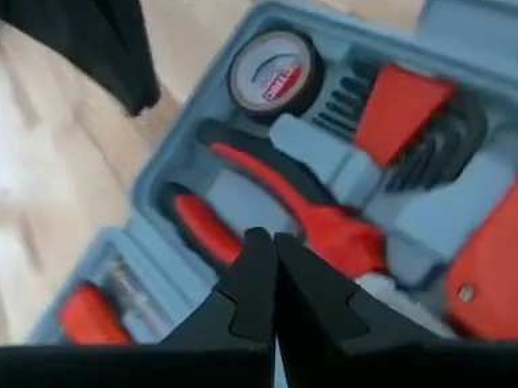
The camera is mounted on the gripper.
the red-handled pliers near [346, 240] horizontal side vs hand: right
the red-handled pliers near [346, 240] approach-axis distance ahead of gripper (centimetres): 3.2
